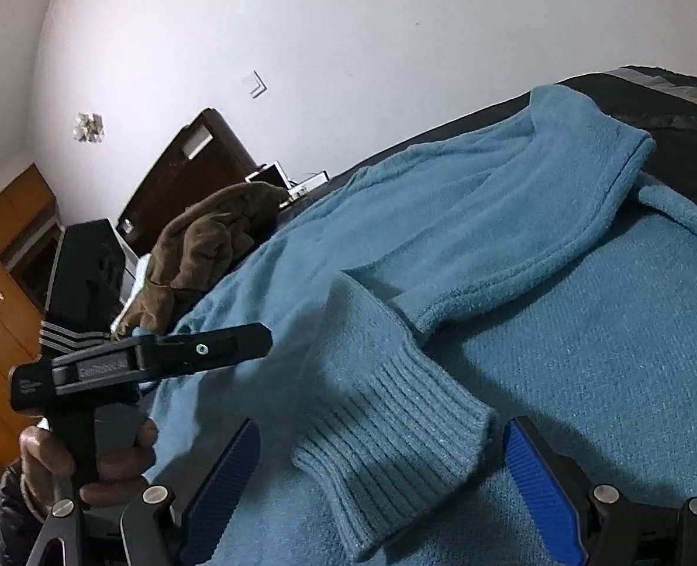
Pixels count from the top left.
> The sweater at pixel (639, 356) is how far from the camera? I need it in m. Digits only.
0.100
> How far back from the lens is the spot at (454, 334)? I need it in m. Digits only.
0.168
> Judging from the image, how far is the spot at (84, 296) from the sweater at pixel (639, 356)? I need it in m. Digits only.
0.261
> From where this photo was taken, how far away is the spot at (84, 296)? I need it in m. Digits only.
0.160
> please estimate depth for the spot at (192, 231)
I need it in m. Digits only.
0.531
